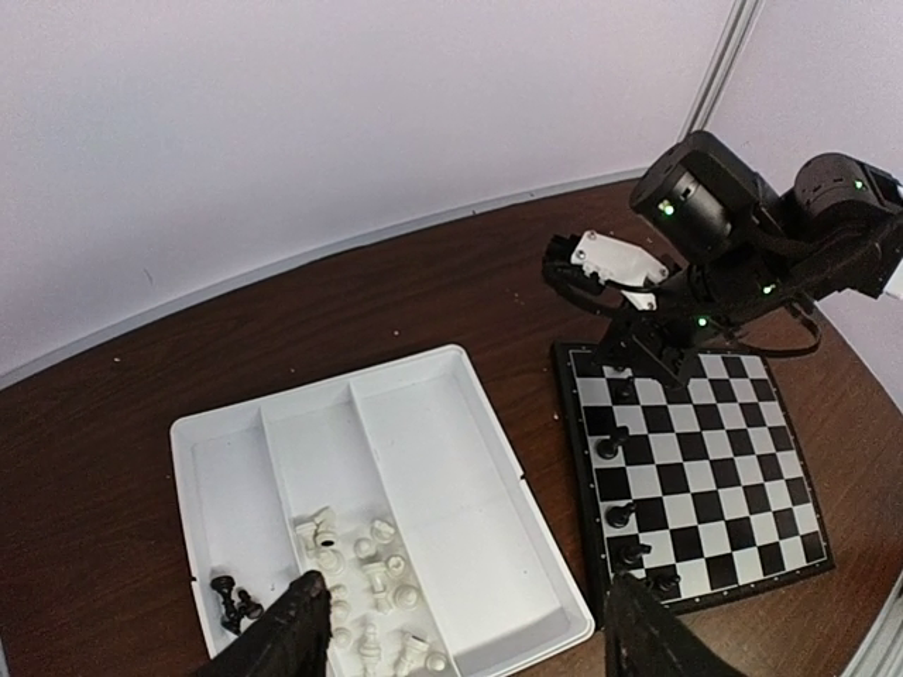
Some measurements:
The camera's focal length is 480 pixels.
<question>left shift needed to align gripper with the white divided tray at pixel 400,443? (yes/no)</question>
<answer>Yes.</answer>
<question>The black chessman at pixel 618,515 sideways from the fingers: how far? Give it in centimeters. Roughly is fine.</question>
<answer>That's 13 cm right.</answer>
<question>How close are the fingertips to the white chessmen at pixel 415,648, distance-wise? Give it in centimeters. Roughly is fine.</question>
<answer>The gap is 27 cm.</answer>
